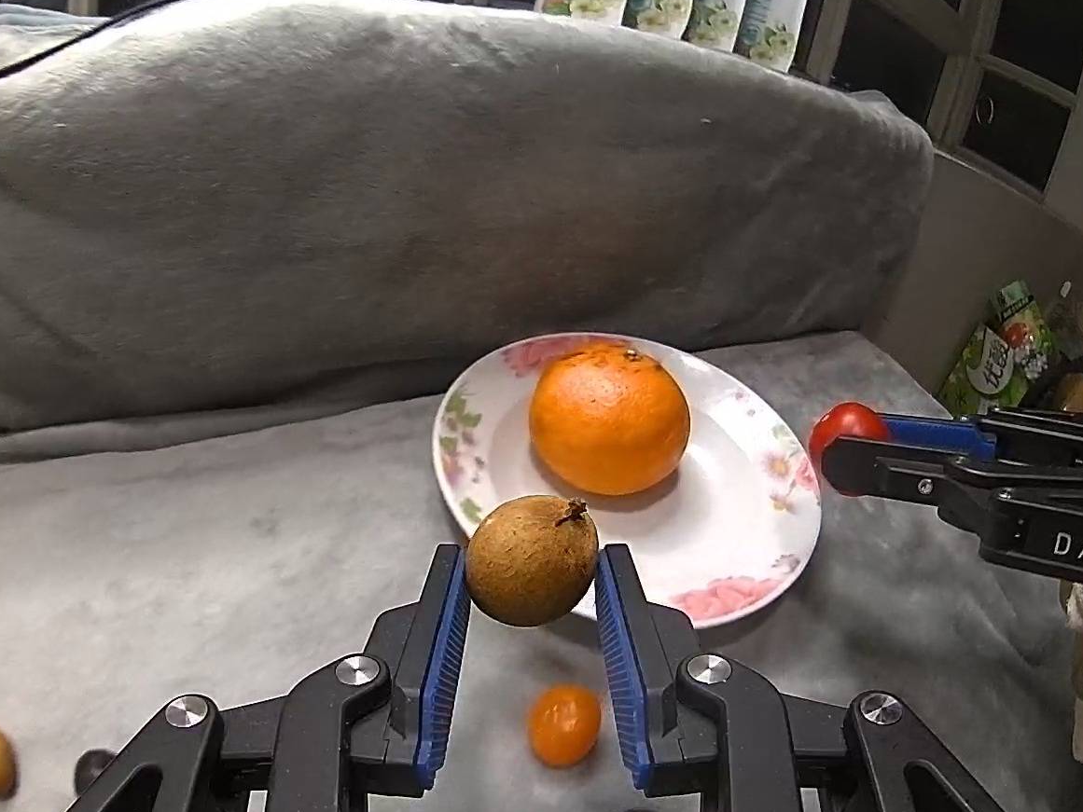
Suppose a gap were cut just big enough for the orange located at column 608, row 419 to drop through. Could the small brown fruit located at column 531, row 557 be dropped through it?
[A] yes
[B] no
[A]

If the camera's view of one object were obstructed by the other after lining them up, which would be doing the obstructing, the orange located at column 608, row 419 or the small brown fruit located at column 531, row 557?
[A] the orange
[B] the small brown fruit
[B]

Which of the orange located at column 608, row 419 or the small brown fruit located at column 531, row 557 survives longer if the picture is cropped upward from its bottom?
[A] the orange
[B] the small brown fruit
[A]

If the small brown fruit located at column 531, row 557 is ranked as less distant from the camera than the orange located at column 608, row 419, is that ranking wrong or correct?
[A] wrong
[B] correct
[B]

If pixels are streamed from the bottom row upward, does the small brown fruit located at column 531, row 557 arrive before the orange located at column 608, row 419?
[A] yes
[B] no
[A]

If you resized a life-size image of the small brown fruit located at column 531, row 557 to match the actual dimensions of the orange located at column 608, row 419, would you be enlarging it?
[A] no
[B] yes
[B]

